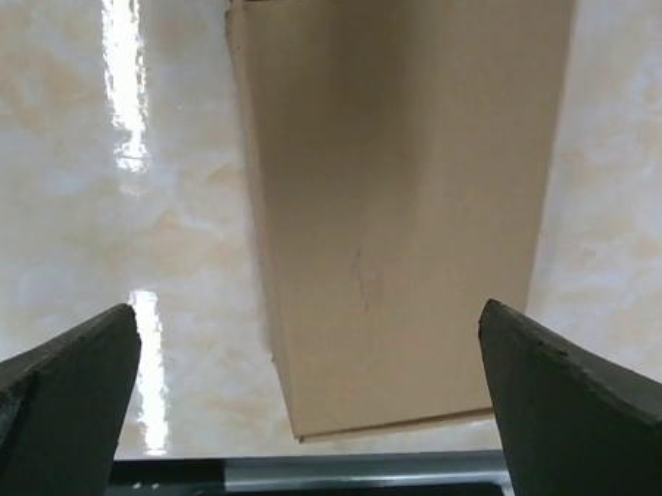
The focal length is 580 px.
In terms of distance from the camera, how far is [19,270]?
0.239m

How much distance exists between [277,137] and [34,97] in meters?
0.100

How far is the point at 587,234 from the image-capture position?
0.269 metres

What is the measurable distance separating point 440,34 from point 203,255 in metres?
0.139

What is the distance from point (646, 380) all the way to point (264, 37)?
11.6cm

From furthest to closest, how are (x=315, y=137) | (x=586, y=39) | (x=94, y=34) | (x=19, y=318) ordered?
1. (x=19, y=318)
2. (x=586, y=39)
3. (x=94, y=34)
4. (x=315, y=137)

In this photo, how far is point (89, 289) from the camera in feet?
0.817

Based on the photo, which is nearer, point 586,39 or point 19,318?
point 586,39

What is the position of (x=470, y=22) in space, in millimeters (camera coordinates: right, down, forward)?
(37, -61, 154)

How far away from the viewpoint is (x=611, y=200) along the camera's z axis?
0.260 metres

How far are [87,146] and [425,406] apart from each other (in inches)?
6.64

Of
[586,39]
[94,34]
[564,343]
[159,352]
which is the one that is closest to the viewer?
[564,343]

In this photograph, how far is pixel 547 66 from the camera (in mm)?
165

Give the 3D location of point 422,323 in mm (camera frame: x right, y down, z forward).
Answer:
(34, 28, 214)

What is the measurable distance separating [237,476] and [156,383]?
0.087 metres

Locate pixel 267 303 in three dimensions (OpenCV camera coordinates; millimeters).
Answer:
(-29, 26, 265)

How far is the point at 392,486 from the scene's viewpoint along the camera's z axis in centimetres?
35.3

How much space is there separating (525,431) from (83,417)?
88 mm

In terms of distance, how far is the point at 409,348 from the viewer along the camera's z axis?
219 millimetres

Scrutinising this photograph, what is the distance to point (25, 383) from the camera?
3.58 inches

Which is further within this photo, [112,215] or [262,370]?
[262,370]

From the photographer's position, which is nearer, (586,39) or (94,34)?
(94,34)

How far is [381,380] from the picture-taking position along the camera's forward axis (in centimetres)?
22.7
